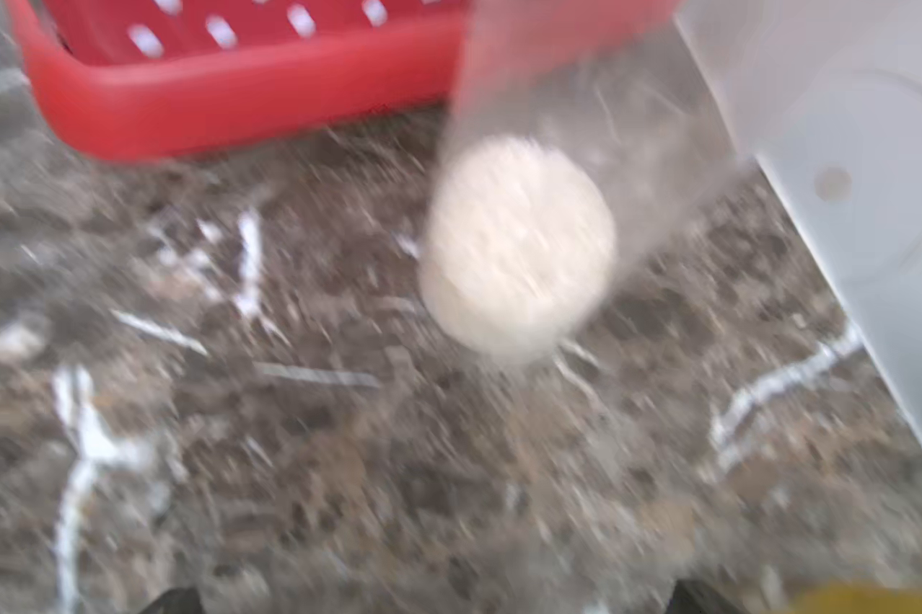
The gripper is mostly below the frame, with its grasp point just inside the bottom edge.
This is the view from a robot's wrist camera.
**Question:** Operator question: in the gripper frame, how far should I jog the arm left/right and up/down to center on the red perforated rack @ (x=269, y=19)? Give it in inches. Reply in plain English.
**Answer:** The in-plane displacement from the gripper axis to the red perforated rack @ (x=269, y=19) amounts to 2.0 in to the left and 4.0 in up.

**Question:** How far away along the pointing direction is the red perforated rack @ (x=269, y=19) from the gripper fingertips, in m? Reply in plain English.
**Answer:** Moving straight along its axis, the tool tip reaches the level of the red perforated rack @ (x=269, y=19) after 0.102 m.

